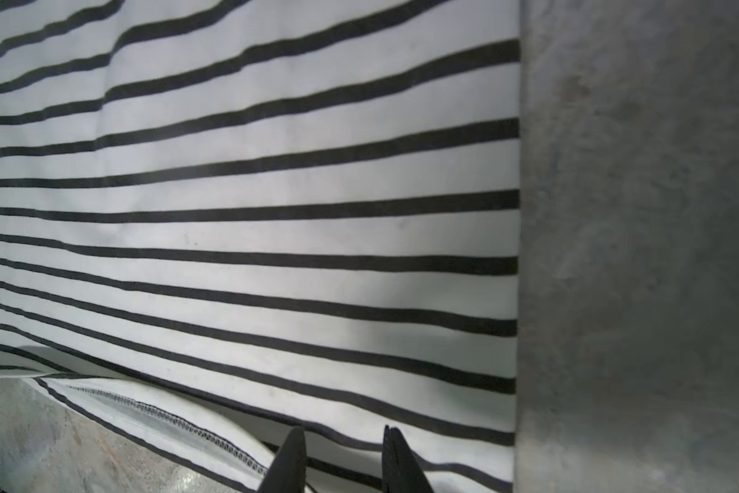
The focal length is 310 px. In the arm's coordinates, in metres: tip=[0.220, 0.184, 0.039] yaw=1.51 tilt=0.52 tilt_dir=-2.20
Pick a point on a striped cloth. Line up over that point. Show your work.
Striped cloth: at (237, 175)
Where the gripper would land: (372, 386)
Offset right in the image ~ -0.059 m
Offset up in the image ~ 0.079 m
Image right, in the arm's axes = (cos(yaw), sin(yaw)) = (cos(1.51), sin(1.51)) = (0.061, 0.998)
Image up, in the arm's axes = (-sin(yaw), cos(yaw)) = (-0.998, 0.061)
Move = offset right * image right + offset up * image up = -0.059 * (0.061, 0.998) + 0.079 * (-0.998, 0.061) = (-0.082, -0.054) m
New position = tip + move = (0.220, 0.184) + (-0.082, -0.054) = (0.138, 0.130) m
Length of the move = sqrt((-0.082)**2 + (-0.054)**2) = 0.098 m
Lined up before the move (within 0.02 m)? 0.098 >= 0.02, so no
